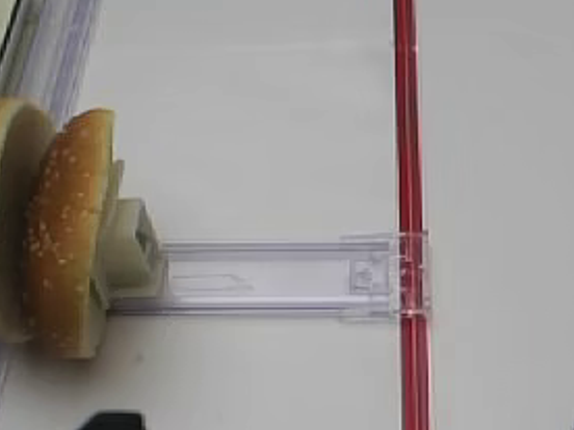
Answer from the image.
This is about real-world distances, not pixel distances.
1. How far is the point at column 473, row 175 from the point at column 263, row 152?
~9.5 centimeters.
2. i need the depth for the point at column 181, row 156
~46.3 centimeters.
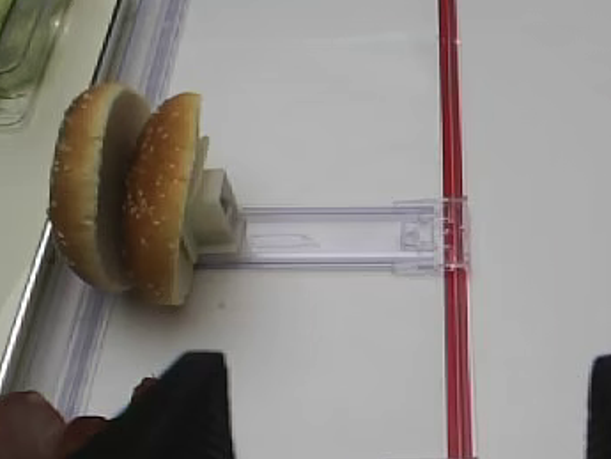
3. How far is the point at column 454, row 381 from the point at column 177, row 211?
~13.6 centimeters.
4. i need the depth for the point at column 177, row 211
~34.3 centimeters.
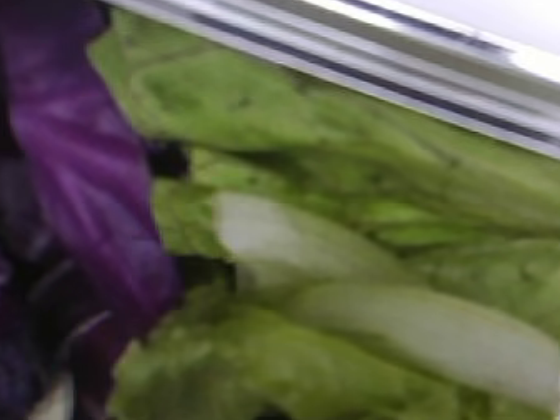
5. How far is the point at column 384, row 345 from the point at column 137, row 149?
~4.6 centimeters.
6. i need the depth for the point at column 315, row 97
~10.5 centimeters.
